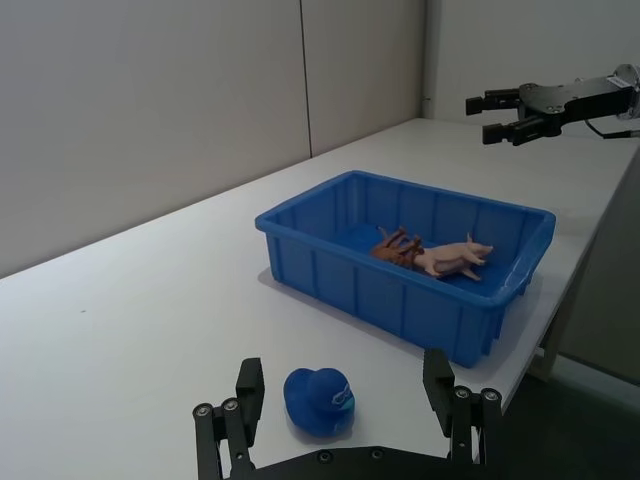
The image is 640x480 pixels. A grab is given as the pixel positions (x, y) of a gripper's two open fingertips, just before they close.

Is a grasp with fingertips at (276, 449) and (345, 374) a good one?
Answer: Yes

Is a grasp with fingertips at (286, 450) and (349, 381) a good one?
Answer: Yes

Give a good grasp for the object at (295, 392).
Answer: [[272, 437], [351, 381]]

